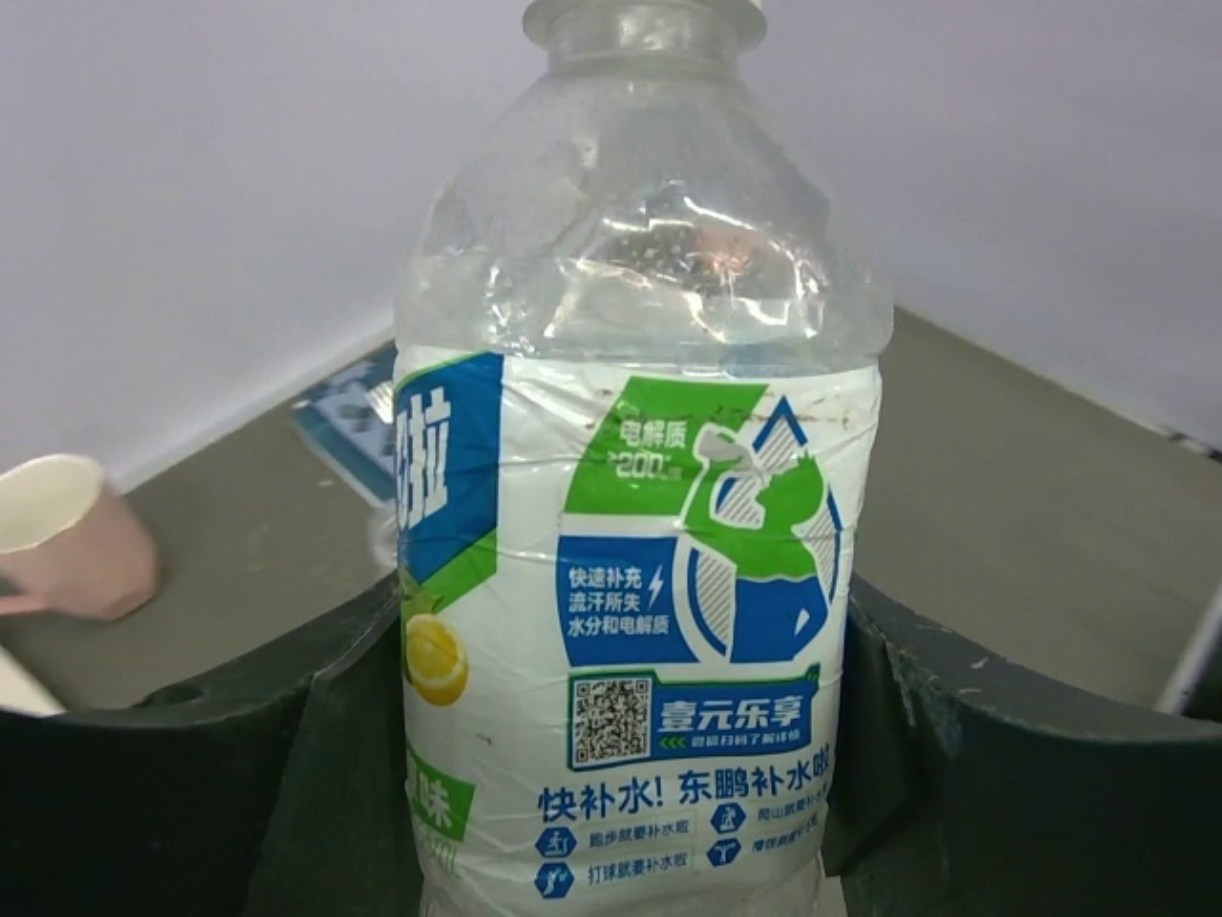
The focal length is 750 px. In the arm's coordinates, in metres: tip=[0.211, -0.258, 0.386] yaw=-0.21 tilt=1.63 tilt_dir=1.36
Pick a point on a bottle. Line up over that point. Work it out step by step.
Bottle: at (642, 319)
Where the gripper would land: (625, 555)
Error right in the image ≈ 0.003 m
Error up in the image ≈ -0.024 m (measured in the arm's xy plane; from this camera angle, the point appears above the landing spot)
Image right, in the arm's axes = (cos(yaw), sin(yaw)) = (cos(-0.21), sin(-0.21)) = (0.978, -0.208)
Image up, in the arm's axes = (-sin(yaw), cos(yaw)) = (0.208, 0.978)
Move = error right · image right + error up · image up = 0.003 · (0.978, -0.208) + (-0.024) · (0.208, 0.978) = (-0.002, -0.024) m
Target = tip + move = (0.211, -0.258) + (-0.002, -0.024) = (0.209, -0.282) m
Length of the move = √((-0.002)² + (-0.024)²) = 0.024 m
Lined up before moving (within 0.02 m)? 0.024 ≥ 0.02, so no
